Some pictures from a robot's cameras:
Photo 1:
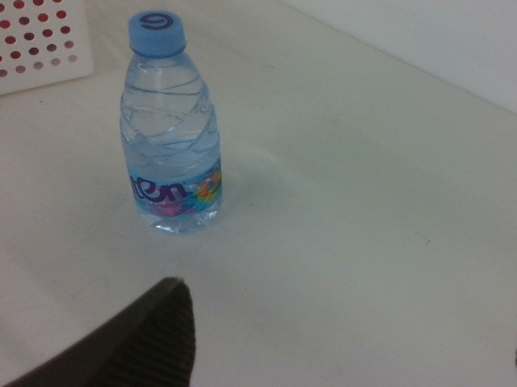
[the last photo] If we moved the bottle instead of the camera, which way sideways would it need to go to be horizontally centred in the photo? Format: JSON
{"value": "right"}
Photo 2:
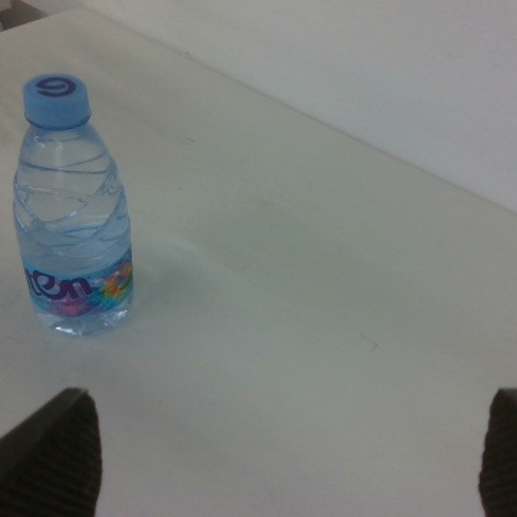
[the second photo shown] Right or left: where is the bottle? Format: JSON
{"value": "left"}
